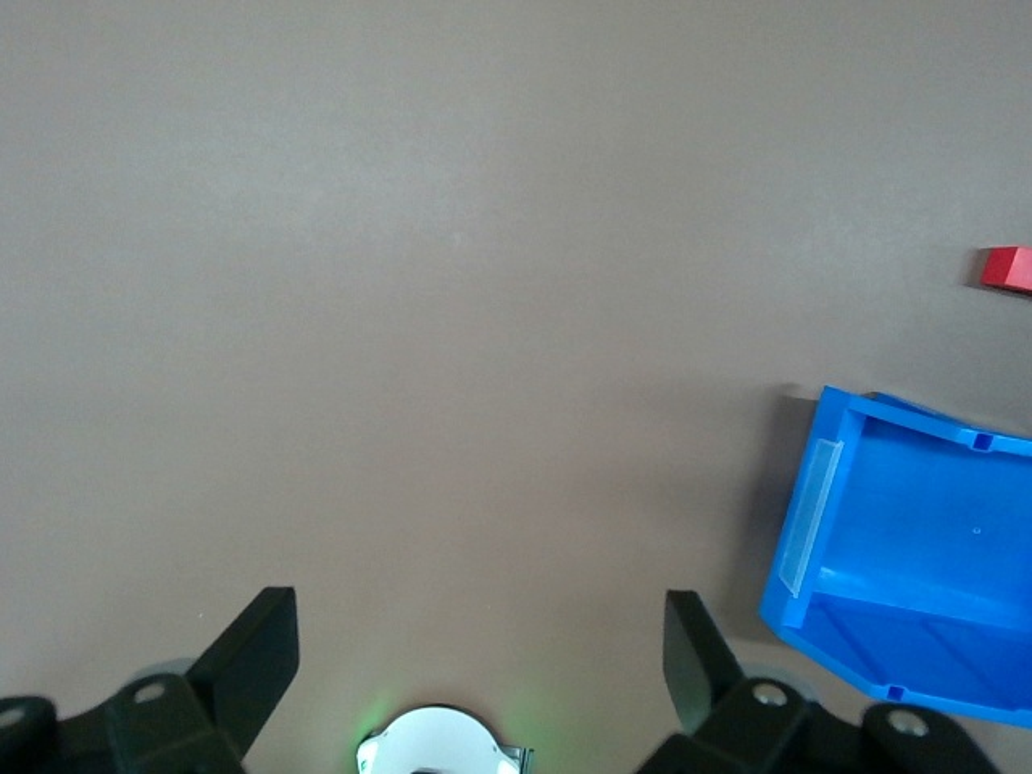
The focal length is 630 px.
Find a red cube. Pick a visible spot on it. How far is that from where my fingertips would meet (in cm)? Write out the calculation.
Where the fingertips would meet: pixel (481, 630), depth ~ 16.4 cm
Red cube: pixel (1008, 268), depth ~ 56.1 cm
Forward = object depth - fingertip depth = 56.1 - 16.4 = 39.7 cm
Right of the fingertips ~ 45.2 cm
Down from the fingertips ~ -17.6 cm
Straight-line distance = sqrt(forward**2 + right**2 + down**2) = sqrt(39.7**2 + 45.2**2 + (-17.6)**2) = 62.7 cm
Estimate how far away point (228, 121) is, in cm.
61.1
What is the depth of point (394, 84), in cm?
59.5
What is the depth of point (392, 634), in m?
0.702
